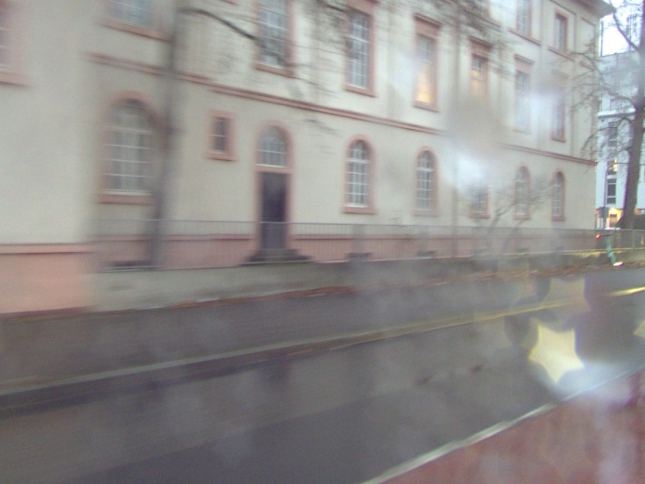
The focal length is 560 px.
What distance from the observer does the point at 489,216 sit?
2336 centimetres

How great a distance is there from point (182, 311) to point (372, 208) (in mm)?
10587

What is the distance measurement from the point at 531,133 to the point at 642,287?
12.3 meters

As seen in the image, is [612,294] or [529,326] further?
[612,294]

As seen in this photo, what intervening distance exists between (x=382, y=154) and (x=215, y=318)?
11.8m

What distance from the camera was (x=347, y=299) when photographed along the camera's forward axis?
10454 mm

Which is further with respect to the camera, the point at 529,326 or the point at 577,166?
the point at 577,166

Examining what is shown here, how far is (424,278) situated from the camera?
1355 centimetres

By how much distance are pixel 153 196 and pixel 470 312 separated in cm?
599

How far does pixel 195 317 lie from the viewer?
318 inches

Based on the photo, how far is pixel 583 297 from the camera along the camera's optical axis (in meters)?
12.4

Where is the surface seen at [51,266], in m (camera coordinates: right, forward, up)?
(-3.87, 7.74, -0.33)

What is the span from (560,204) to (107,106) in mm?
23100

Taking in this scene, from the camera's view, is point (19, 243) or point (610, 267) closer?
point (19, 243)

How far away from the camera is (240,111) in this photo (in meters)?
14.8

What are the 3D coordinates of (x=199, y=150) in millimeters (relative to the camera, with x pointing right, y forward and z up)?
(-3046, 13511, 2173)

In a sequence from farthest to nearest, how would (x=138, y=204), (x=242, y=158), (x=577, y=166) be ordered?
(x=577, y=166) > (x=242, y=158) > (x=138, y=204)

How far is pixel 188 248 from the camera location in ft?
43.9

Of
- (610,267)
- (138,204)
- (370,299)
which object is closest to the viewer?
(370,299)

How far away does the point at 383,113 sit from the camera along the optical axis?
18788mm

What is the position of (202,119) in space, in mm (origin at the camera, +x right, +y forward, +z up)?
(-2956, 13534, 2912)

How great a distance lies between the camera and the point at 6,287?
7.33 meters

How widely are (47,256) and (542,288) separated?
1068 centimetres
